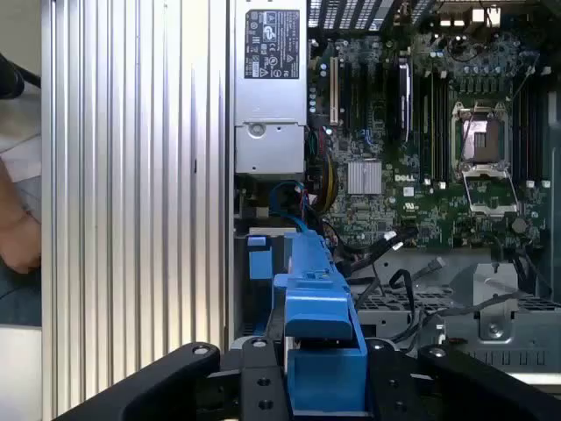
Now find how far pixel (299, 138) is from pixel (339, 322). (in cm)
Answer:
23.4
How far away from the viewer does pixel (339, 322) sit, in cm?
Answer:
10.5
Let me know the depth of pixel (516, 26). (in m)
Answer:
0.450
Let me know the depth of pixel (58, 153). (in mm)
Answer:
489
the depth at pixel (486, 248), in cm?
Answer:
46.4
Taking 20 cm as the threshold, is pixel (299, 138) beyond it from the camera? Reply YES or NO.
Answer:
YES.
